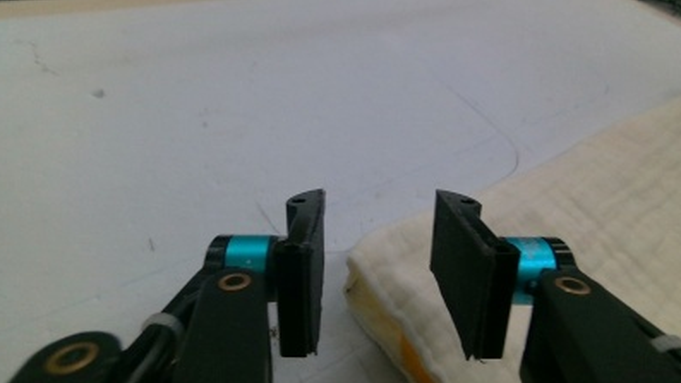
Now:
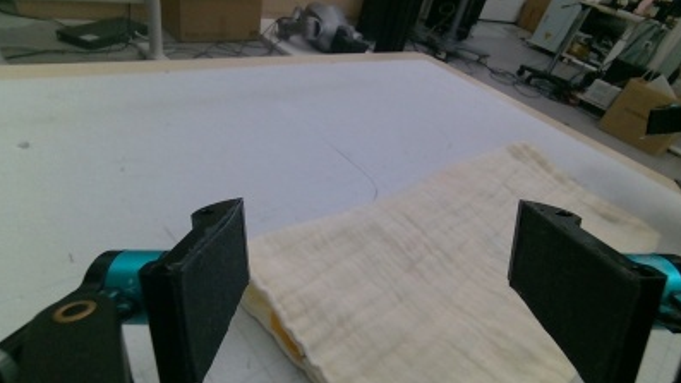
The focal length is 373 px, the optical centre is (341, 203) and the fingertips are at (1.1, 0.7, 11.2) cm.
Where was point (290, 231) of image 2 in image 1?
[420, 222]
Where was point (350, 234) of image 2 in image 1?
[502, 228]
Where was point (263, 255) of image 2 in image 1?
[384, 256]
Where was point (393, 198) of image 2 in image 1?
[551, 172]
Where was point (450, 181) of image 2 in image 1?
[628, 147]
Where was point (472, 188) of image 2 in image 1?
[660, 155]
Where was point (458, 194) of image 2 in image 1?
[643, 167]
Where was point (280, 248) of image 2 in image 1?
[409, 248]
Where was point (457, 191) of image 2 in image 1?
[640, 161]
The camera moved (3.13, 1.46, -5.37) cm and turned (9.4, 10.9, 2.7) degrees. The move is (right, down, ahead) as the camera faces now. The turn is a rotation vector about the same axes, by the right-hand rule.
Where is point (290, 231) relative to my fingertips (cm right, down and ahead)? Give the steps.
Same point in image 1: (420, 222)
Lens distortion: small
With the camera's turn undone = (420, 222) rotated by (-9.4, -10.9, -2.7) degrees = (351, 281)
Shift in x = 351 - 290 = 61 px
Pixels from centre = 351 - 341 = 10 px
Depth = (focal length · move right - pixels from centre · move ahead) / shift = (373 · 3.13 - 10 · (-5.37)) / 61 = (1167.49 - (-53.7)) / 61 = 1221.19 / 61 = 20.0 cm
Right of the camera = (x - centre x) · depth / focal length = (290 - 341) · 20.0 / 373 = -2.7 cm
Down from the camera = (y - centre y) · depth / focal length = (231 - 203) · 20.0 / 373 = 1.5 cm
From the fingertips = (right, down, depth) - fingertips = (-2.7, 1.5, 20.0) - (1.1, 0.7, 11.2) = (-3.8, 0.8, 8.8) cm
Between the fingers? no
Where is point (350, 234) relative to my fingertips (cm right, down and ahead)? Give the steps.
Same point in image 1: (502, 228)
Lens distortion: small
With the camera's turn undone = (502, 228) rotated by (-9.4, -10.9, -2.7) degrees = (428, 282)
Shift in x = 428 - 350 = 78 px
Pixels from centre = 428 - 341 = 87 px
Depth = (focal length · move right - pixels from centre · move ahead) / shift = (373 · 3.13 - 87 · (-5.37)) / 78 = (1167.49 - (-467.19)) / 78 = 1634.68 / 78 = 21.0 cm
Right of the camera = (x - centre x) · depth / focal length = (350 - 341) · 21.0 / 373 = 0.5 cm
Down from the camera = (y - centre y) · depth / focal length = (234 - 203) · 21.0 / 373 = 1.7 cm
From the fingertips = (right, down, depth) - fingertips = (0.5, 1.7, 21.0) - (1.1, 0.7, 11.2) = (-0.6, 1.0, 9.8) cm
Between the fingers? no
